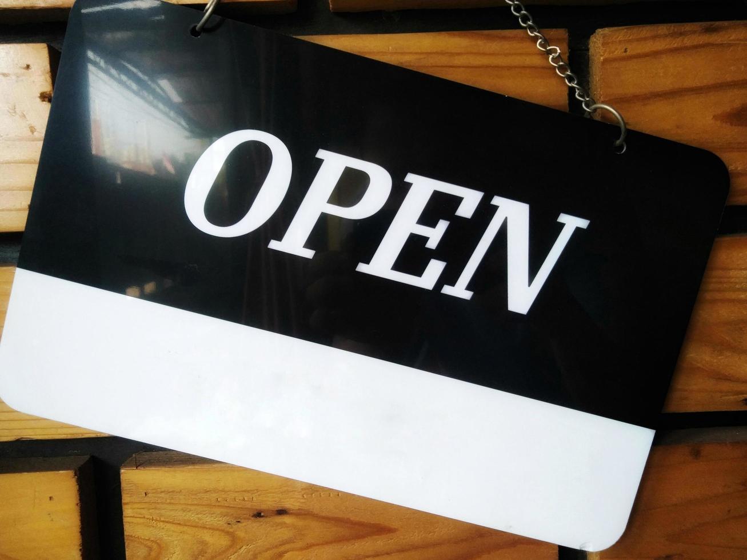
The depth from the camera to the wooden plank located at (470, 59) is 0.20 m.
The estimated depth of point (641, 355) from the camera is 0.20 m.
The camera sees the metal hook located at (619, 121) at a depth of 0.19 m.
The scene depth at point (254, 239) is 0.20 m.
